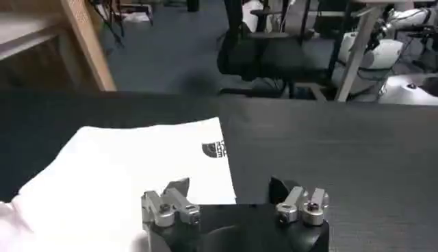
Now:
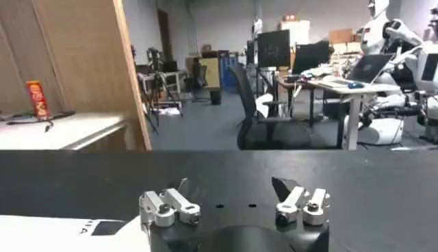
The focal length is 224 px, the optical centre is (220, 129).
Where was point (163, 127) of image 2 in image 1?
[129, 38]
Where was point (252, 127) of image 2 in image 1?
[238, 43]
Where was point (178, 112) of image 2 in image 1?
[147, 19]
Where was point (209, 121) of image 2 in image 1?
[184, 32]
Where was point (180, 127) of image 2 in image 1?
[149, 39]
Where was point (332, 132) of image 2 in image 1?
[322, 52]
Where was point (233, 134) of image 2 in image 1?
[212, 51]
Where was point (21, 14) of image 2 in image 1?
out of view
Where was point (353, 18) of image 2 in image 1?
out of view
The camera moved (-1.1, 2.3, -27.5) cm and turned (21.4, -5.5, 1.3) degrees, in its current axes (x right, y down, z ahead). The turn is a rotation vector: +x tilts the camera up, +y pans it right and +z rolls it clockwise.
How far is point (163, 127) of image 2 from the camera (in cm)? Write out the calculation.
In image 1: (129, 38)
Lens distortion: small
Corrected for the turn = (129, 38) rotated by (-21.4, 5.5, -1.3) degrees = (158, 129)
Parallax in x = 158 - 163 = -5 px, too small to triangulate
Depth by eye: about 392.2 cm
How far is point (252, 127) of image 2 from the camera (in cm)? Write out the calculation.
In image 1: (238, 43)
Lens distortion: small
Corrected for the turn = (238, 43) rotated by (-21.4, 5.5, -1.3) degrees = (257, 130)
Parallax in x = 257 - 252 = 5 px, too small to triangulate
Depth by eye: about 160.7 cm
